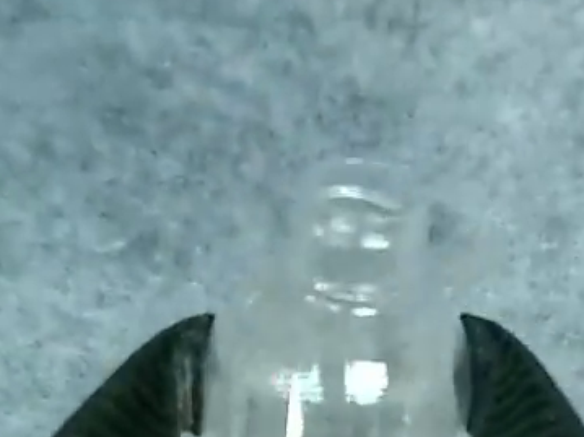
Query: Tell me the distance from the viewpoint to the bare bottle at (337,431). Answer in centimetres. Reply in plain English.
Result: I'd say 13.3 cm.
Query: Need depth of the spot at pixel (51,335) from the camera. Answer in centimetres. Reply in plain English.
Result: Its depth is about 14.4 cm.
Query: Tell me how far it is between the spot at pixel (262,281) and the bare bottle at (337,431). Answer in centimetres. Reply in plain English.
Result: Just about 3.1 cm.
Query: Tell me the distance from the camera to the spot at pixel (33,236). Answer in centimetres. Reply in plain English.
Result: About 13.3 cm from the camera.
Query: What's the camera's distance to the spot at pixel (209,304)? Answer in centimetres. Reply in plain English.
Result: 13.3 cm.
Query: How far off is the spot at pixel (509,140) from whoever took this picture? Answer in centimetres. Reply in plain English.
Result: About 11.4 cm from the camera.
Query: what is the distance from camera to the spot at pixel (262,281) minus the distance to the spot at pixel (513,421)
Answer in centimetres. Reply in plain English.
Result: Something like 2.8 cm.
